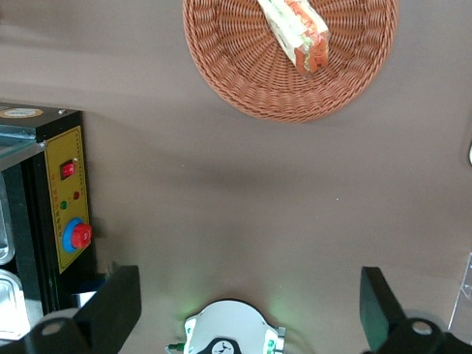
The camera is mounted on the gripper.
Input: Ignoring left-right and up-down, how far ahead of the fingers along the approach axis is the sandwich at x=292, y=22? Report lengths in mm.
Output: Looks like 328 millimeters.
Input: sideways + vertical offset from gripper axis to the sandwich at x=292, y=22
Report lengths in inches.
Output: Move 1.1 inches right and 6.3 inches up.
